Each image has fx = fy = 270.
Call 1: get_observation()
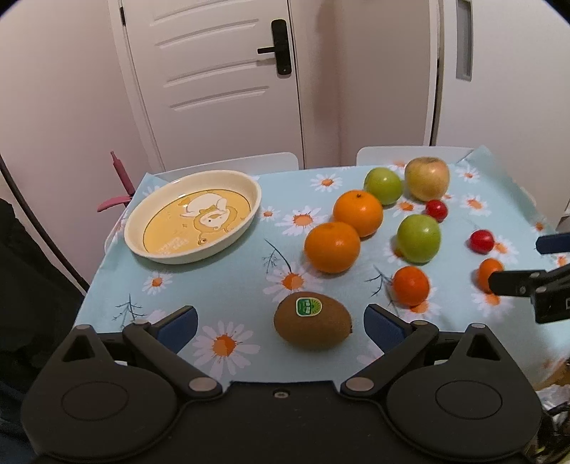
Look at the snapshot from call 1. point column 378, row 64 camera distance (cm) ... 59.8
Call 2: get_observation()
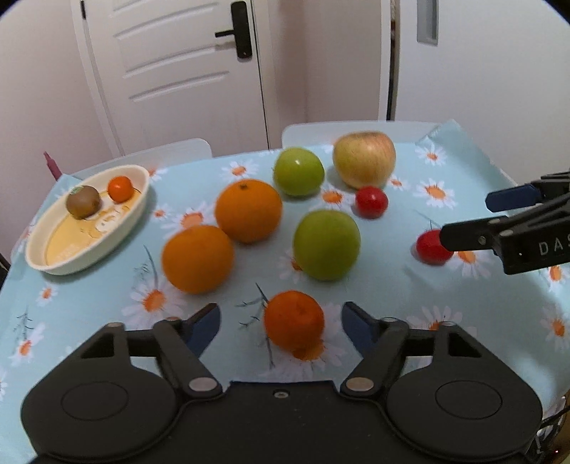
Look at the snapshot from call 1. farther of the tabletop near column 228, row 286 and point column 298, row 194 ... point column 298, row 194
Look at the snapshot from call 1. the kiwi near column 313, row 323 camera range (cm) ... 20.3
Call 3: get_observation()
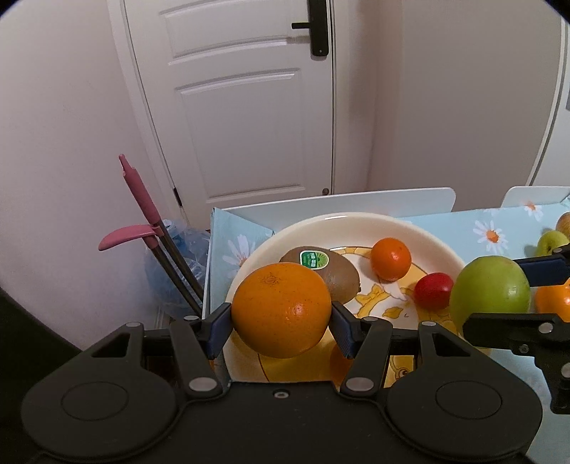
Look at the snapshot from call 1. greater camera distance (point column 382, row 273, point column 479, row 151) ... point column 479, row 151
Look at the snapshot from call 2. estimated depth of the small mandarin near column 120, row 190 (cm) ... 29.8
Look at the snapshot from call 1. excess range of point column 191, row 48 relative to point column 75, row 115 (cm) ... 25.3
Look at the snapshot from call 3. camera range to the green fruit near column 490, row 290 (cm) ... 10.4
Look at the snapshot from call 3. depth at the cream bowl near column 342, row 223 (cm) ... 23.8
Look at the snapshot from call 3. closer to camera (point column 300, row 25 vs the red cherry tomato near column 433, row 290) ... red cherry tomato near column 433, row 290
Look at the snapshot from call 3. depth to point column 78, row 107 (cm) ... 52.5
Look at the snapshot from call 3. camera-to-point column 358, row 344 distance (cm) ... 10.2
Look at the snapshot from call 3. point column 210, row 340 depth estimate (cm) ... 10.7
